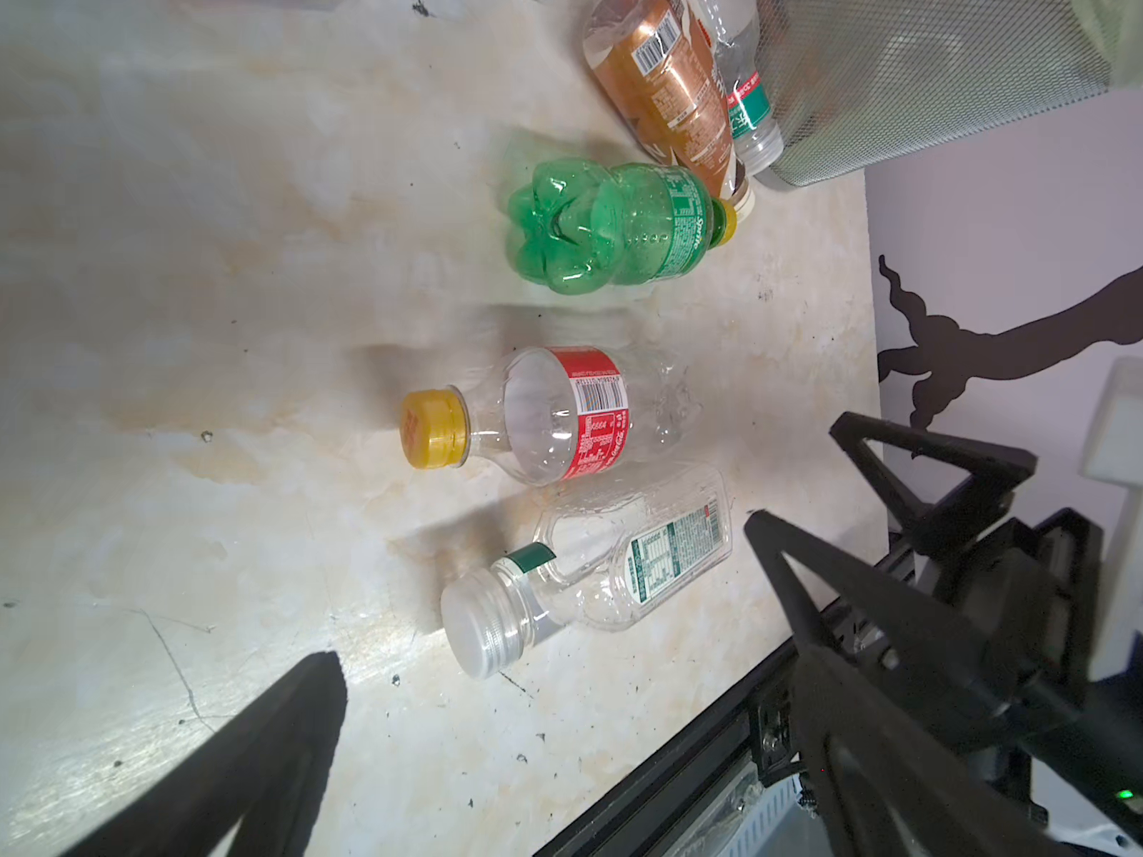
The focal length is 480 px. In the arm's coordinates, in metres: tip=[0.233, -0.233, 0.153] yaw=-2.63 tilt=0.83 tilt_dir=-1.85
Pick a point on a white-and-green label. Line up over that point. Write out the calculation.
White-and-green label: pixel (669, 548)
Where the gripper would land: (354, 558)
Gap right in the picture ~ 0.136 m
Gap up in the picture ~ -0.004 m
Picture right, in the arm's axes = (cos(yaw), sin(yaw)) = (cos(-2.63), sin(-2.63)) = (-0.872, -0.490)
Picture up, in the arm's axes = (-sin(yaw), cos(yaw)) = (0.490, -0.872)
Move = gap right * picture right + gap up * picture up = 0.136 * (-0.872, -0.490) + (-0.004) * (0.490, -0.872) = (-0.121, -0.063) m
Target = tip + move = (0.233, -0.233) + (-0.121, -0.063) = (0.112, -0.296) m
Length of the move = sqrt((-0.121)**2 + (-0.063)**2) = 0.136 m
Lined up before the move (within 0.02 m)? 0.136 >= 0.02, so no
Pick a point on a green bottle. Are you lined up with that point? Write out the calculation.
Green bottle: pixel (626, 224)
Where the gripper would land: (354, 558)
Gap right in the picture ~ 0.107 m
Gap up in the picture ~ 0.148 m
Picture right, in the arm's axes = (cos(yaw), sin(yaw)) = (cos(-2.63), sin(-2.63)) = (-0.872, -0.490)
Picture up, in the arm's axes = (-sin(yaw), cos(yaw)) = (0.490, -0.872)
Move = gap right * picture right + gap up * picture up = 0.107 * (-0.872, -0.490) + 0.148 * (0.490, -0.872) = (-0.021, -0.181) m
Target = tip + move = (0.233, -0.233) + (-0.021, -0.181) = (0.212, -0.414) m
Length of the move = sqrt((-0.021)**2 + (-0.181)**2) = 0.182 m
Lined up (within 0.02 m)? 0.182 >= 0.02, so no
